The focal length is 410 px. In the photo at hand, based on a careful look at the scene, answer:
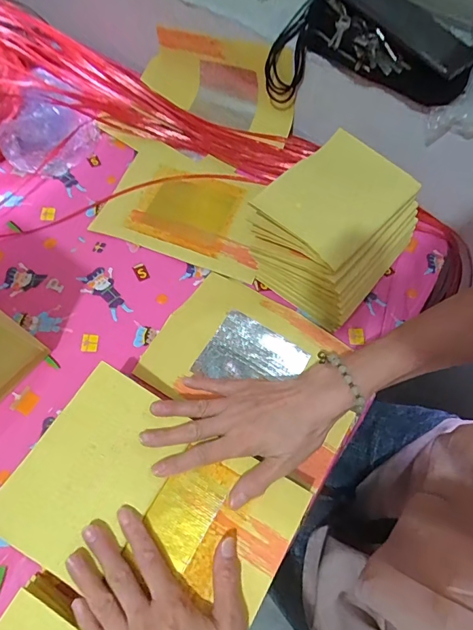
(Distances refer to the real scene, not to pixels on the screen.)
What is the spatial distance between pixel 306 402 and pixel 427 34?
1.623ft

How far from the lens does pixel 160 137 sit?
0.617 m

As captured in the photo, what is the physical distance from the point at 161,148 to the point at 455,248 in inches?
17.55

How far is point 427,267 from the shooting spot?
52.6 cm

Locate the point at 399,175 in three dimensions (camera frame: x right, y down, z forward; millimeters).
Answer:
(178, -152, 446)

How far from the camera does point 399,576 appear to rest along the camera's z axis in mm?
289

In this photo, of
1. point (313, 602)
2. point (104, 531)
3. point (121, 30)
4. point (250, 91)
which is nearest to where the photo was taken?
point (104, 531)

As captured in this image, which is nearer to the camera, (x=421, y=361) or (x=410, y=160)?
(x=421, y=361)

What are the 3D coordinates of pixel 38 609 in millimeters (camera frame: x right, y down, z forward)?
(-156, 233, 323)

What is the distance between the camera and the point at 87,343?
0.477 metres

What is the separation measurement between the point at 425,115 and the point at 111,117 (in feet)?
1.423

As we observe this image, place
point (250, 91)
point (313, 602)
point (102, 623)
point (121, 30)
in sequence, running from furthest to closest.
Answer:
point (121, 30), point (250, 91), point (313, 602), point (102, 623)

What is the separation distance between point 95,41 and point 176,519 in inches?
31.75

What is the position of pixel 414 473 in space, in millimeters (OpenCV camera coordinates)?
(198, 177, 456)

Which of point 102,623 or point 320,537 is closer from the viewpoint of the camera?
point 102,623

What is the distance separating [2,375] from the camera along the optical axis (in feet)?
1.312

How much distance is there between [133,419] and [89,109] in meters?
0.474

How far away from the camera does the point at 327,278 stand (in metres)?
0.407

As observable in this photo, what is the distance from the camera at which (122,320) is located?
494 mm

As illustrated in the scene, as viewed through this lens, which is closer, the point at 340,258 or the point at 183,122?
the point at 340,258

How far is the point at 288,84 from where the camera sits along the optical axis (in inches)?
21.84

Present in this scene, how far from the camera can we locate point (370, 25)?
467 millimetres

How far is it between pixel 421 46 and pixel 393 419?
505mm
